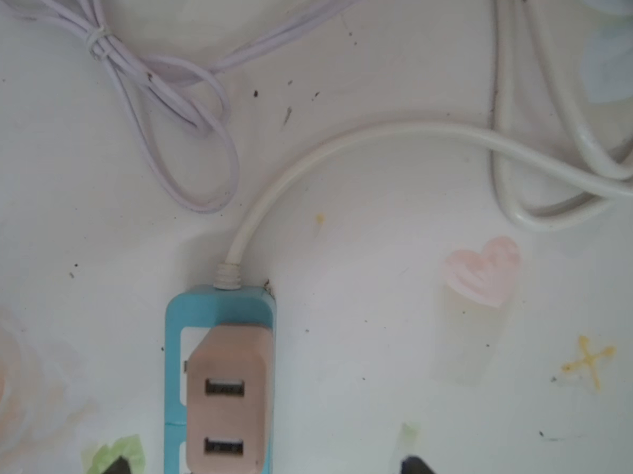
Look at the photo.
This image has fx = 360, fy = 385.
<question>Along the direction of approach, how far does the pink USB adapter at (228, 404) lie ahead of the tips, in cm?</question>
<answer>2.3</answer>
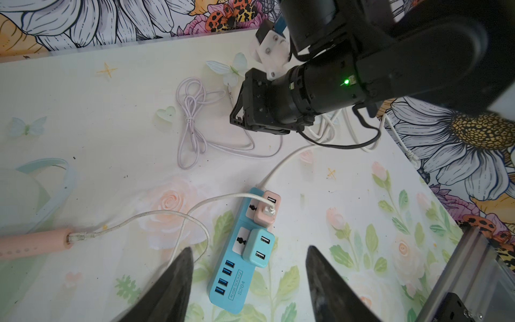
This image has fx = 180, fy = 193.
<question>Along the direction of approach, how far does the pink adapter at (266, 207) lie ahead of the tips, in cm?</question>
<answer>12.3</answer>
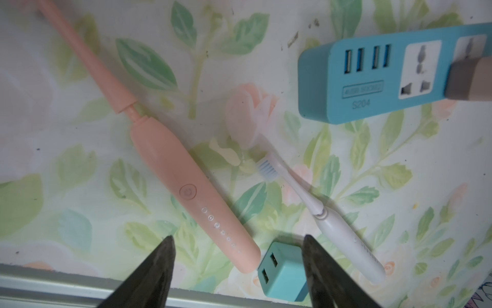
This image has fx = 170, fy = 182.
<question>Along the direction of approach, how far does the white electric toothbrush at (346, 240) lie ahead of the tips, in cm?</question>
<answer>5.0</answer>
